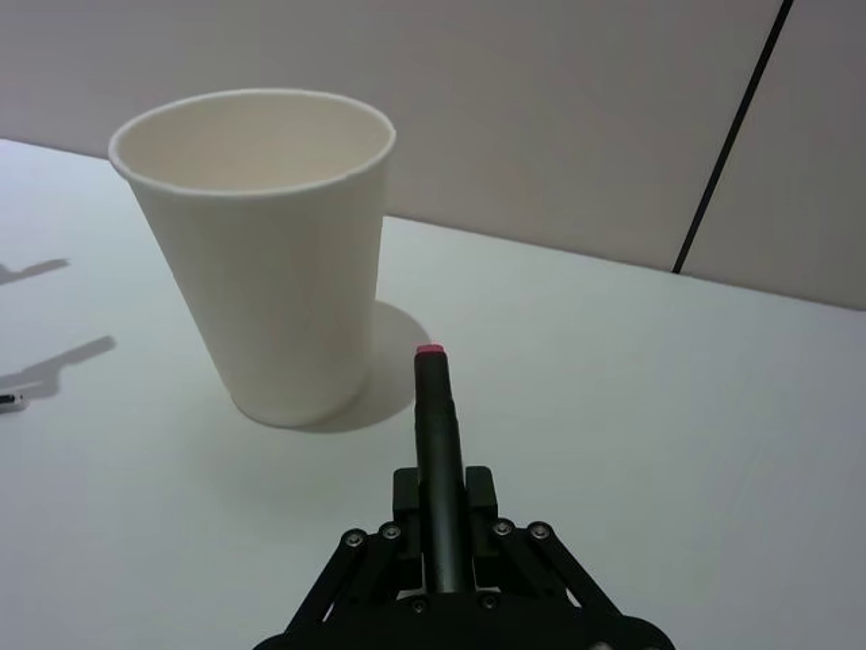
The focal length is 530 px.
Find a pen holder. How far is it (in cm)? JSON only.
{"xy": [264, 271], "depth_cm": 17.8}
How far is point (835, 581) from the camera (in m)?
0.21
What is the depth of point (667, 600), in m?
0.20
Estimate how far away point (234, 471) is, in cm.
23.8
